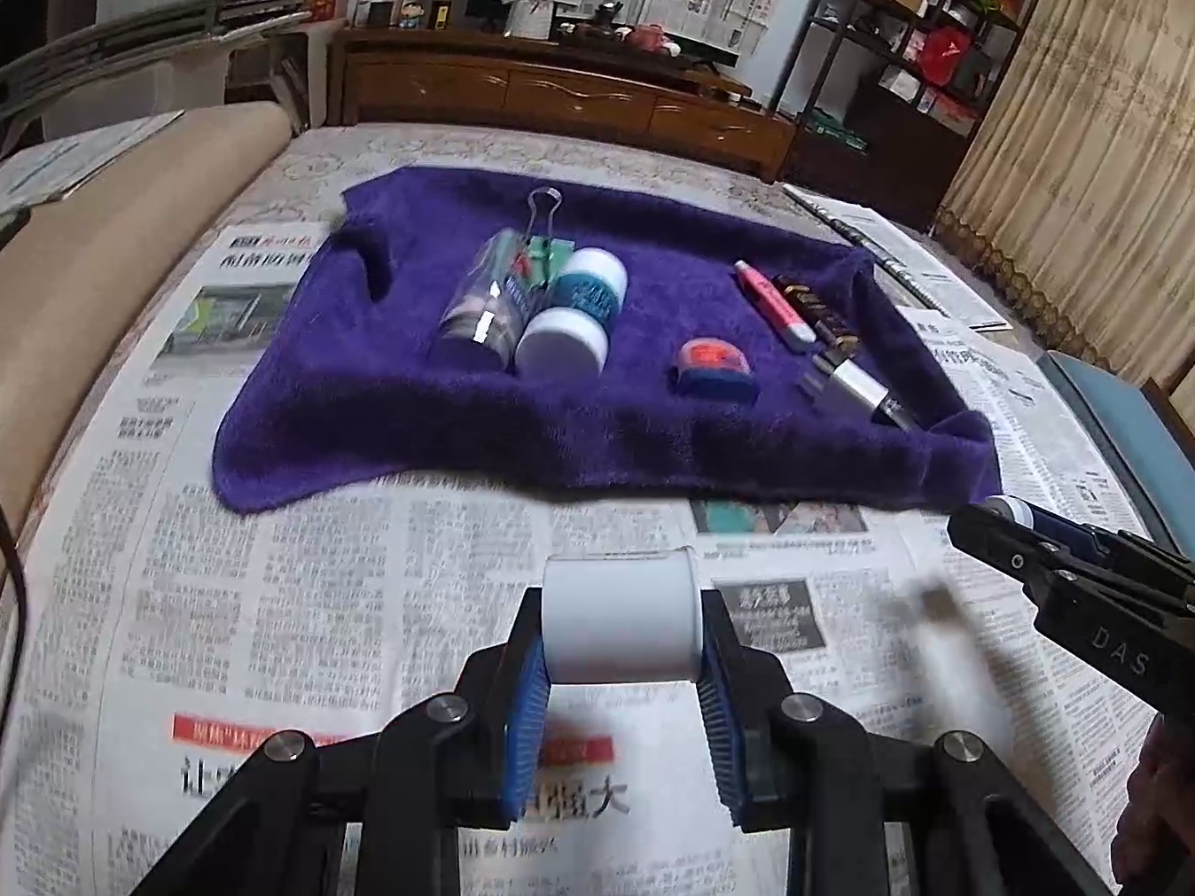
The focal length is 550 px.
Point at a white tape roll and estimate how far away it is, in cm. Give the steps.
Position in the image: (618, 617)
Edge pixels: (541, 620), (702, 614)
Size in the image = sqrt((702 - 541)^2 + (620 - 614)^2) = 161 px
Actual size: about 3.2 cm
Depth = focal length * actual size / size in the image = 550 * 3.2 / 161 = 10.9 cm
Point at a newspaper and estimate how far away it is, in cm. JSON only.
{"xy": [189, 628], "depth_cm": 12.5}
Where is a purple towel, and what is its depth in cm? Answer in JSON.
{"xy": [342, 401], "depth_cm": 16.3}
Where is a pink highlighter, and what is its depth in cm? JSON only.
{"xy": [765, 297], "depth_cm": 31.6}
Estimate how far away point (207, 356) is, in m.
0.194
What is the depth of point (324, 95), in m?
1.384
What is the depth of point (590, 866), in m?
0.118
